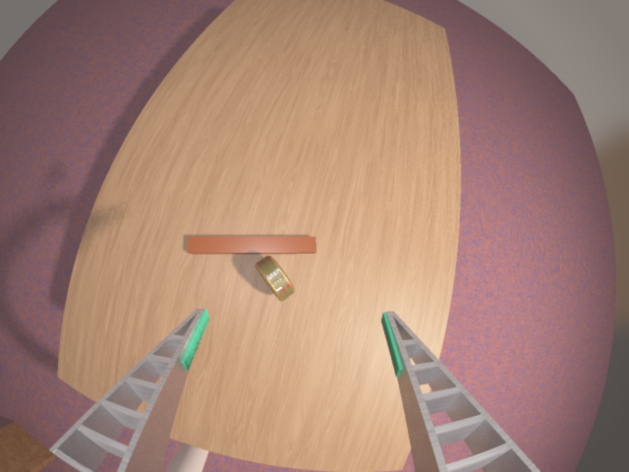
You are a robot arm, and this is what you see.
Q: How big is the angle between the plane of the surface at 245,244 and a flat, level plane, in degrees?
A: 0°
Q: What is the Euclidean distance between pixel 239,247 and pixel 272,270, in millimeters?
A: 104 mm
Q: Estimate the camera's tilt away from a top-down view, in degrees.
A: 16°
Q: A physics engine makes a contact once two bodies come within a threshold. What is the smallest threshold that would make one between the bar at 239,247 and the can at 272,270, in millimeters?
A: 13 mm
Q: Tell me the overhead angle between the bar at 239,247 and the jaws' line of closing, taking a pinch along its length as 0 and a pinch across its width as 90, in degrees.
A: 2°
